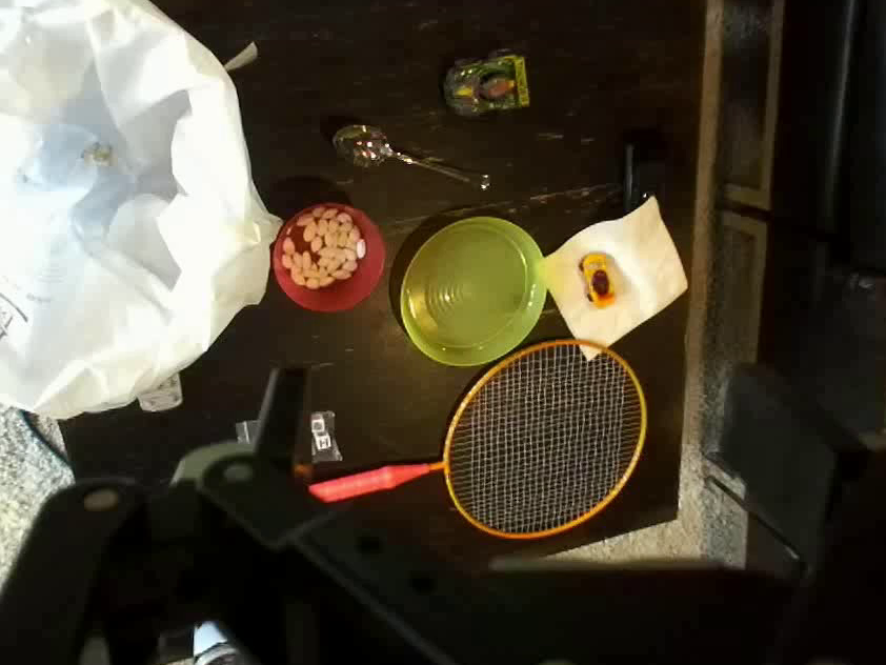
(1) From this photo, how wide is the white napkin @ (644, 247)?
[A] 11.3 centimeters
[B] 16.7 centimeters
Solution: [B]
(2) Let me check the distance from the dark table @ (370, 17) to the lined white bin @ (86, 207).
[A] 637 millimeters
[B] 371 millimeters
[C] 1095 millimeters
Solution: [B]
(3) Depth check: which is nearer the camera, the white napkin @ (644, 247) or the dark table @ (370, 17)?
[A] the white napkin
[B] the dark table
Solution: [B]
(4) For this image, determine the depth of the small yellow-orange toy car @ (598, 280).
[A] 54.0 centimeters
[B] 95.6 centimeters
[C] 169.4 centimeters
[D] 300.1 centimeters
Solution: [B]
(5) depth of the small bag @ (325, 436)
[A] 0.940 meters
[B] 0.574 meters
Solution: [A]
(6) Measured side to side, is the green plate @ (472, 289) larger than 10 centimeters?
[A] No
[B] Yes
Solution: [B]
